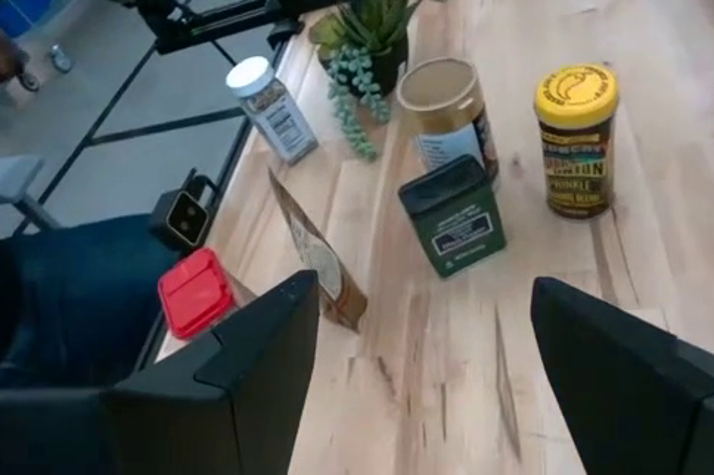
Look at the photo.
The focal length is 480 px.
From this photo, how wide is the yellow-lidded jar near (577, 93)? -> 1.6 inches.
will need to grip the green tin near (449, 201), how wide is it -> 2.3 inches.
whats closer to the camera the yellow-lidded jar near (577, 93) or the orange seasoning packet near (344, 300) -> The yellow-lidded jar.
